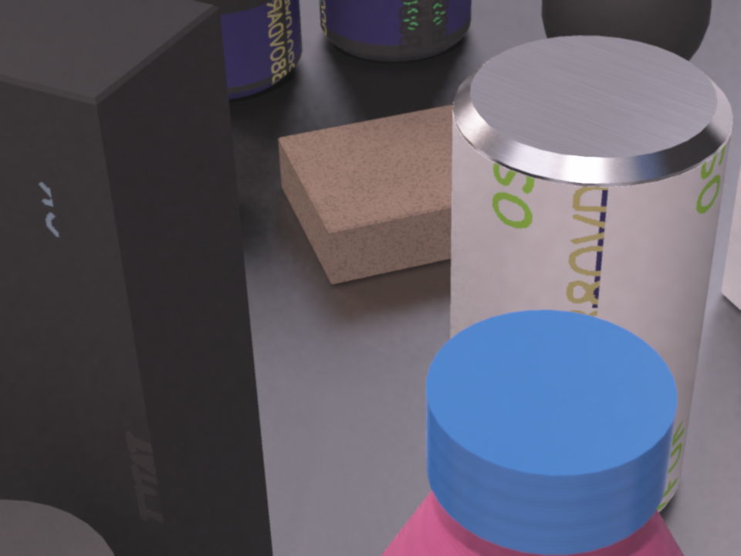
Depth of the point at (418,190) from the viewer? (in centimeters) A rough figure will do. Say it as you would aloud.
Forty-nine centimetres
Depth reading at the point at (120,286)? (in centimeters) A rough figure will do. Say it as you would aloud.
Twenty-six centimetres
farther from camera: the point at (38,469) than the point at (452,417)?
Yes
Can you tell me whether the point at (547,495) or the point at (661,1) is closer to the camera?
The point at (547,495)
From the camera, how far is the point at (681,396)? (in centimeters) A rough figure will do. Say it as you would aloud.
Thirty-seven centimetres
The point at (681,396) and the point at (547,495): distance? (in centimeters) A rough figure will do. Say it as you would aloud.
Twenty-two centimetres
